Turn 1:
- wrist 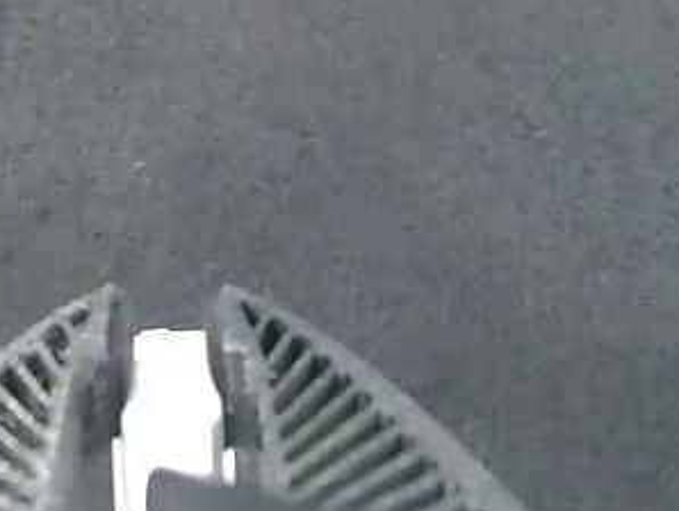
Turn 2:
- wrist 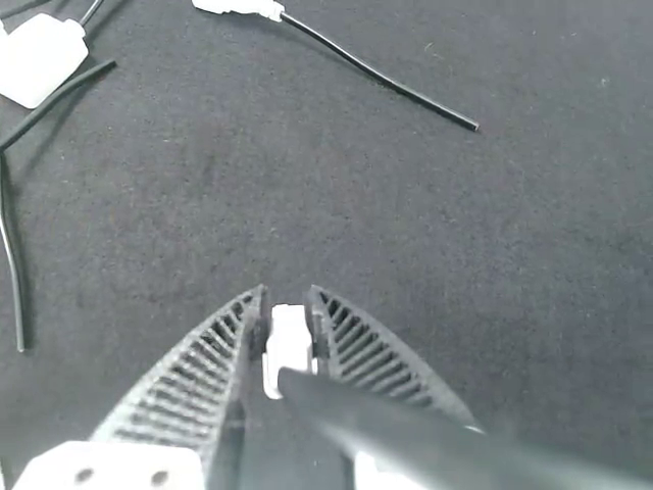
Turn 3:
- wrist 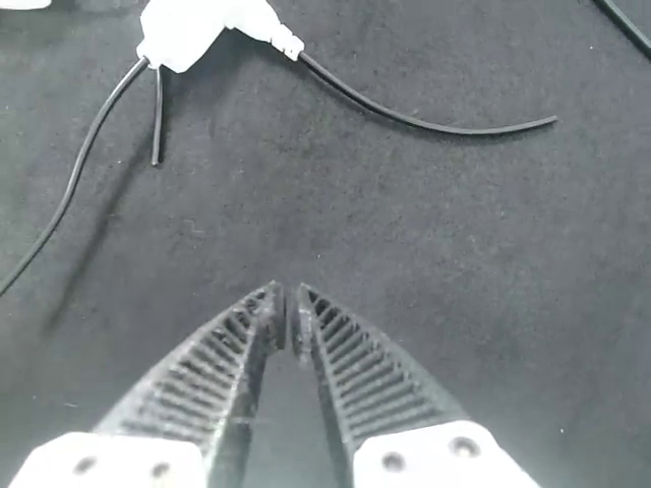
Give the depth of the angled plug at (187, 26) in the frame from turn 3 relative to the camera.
approx. 19.2 centimeters

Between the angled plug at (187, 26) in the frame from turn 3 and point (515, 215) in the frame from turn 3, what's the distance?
approx. 16.2 centimeters

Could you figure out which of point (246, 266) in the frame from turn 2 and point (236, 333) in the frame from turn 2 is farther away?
point (246, 266) in the frame from turn 2

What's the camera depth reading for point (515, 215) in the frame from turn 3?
approx. 20.7 centimeters

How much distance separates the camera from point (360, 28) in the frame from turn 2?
approx. 27.7 centimeters

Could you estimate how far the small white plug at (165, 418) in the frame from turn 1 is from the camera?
approx. 11.5 centimeters

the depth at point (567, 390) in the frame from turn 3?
approx. 19.5 centimeters

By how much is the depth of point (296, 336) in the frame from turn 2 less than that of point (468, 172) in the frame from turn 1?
10.8 centimeters

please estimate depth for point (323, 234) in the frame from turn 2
approx. 22.3 centimeters

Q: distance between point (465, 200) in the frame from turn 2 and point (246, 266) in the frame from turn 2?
approx. 11.3 centimeters

